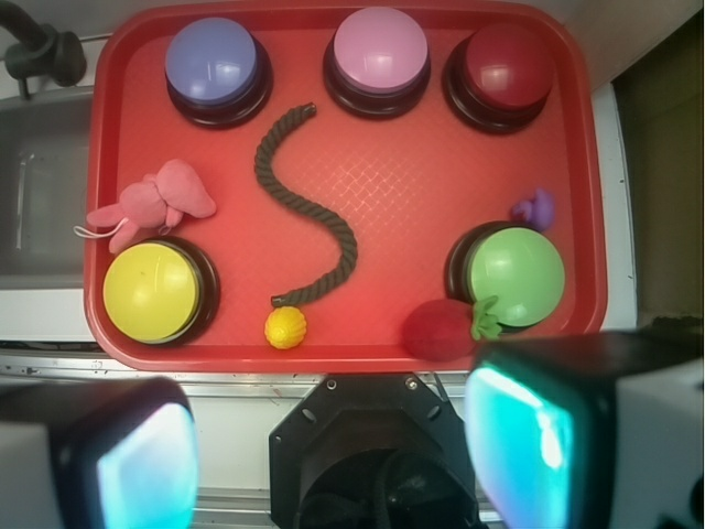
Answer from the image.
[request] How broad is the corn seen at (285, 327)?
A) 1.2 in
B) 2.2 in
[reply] A
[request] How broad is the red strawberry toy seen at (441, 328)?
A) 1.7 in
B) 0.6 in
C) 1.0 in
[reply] A
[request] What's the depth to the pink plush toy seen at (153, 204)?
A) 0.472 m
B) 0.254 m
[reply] B
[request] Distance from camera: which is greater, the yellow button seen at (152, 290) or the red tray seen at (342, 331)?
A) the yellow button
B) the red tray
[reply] B
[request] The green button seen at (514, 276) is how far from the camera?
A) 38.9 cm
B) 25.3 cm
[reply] B
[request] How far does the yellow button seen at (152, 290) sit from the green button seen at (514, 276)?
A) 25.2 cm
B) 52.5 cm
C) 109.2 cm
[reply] A
